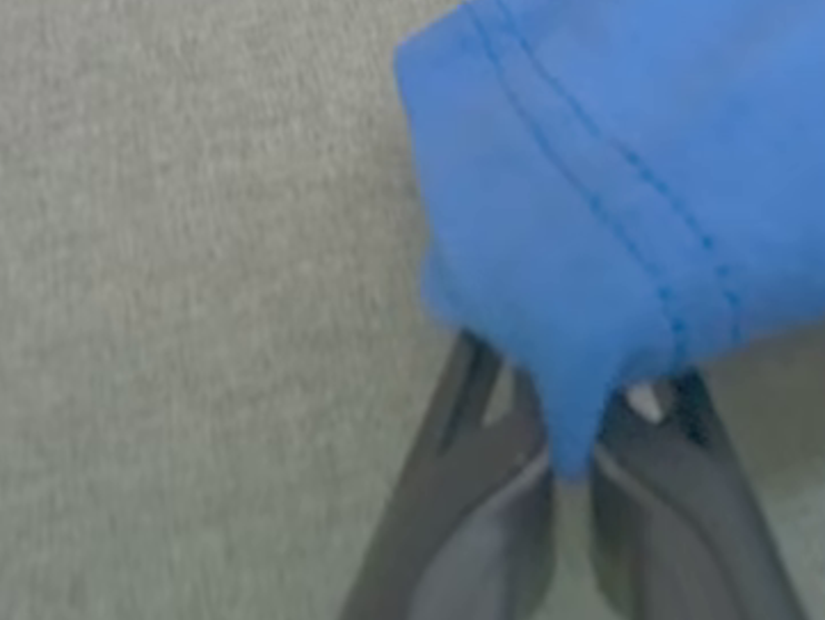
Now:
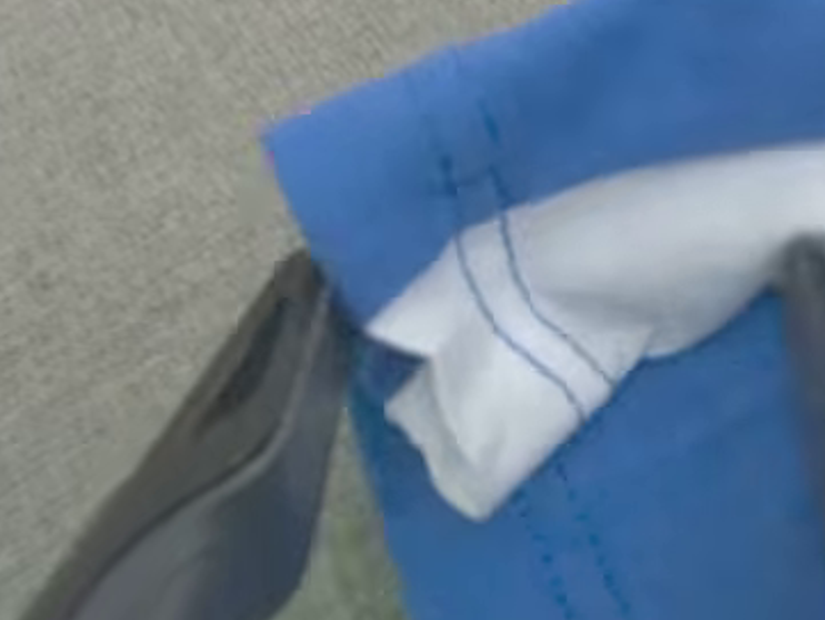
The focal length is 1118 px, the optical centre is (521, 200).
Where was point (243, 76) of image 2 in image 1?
out of view
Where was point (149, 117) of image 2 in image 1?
out of view
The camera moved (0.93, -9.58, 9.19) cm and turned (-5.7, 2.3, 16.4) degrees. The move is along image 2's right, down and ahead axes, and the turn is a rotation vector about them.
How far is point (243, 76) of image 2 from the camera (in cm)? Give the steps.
Match in image 1: out of view, so can't triangulate
Depth by eye ≈ 15.6 cm
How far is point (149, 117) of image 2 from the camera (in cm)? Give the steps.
Match in image 1: out of view, so can't triangulate
Depth by eye ≈ 15.6 cm
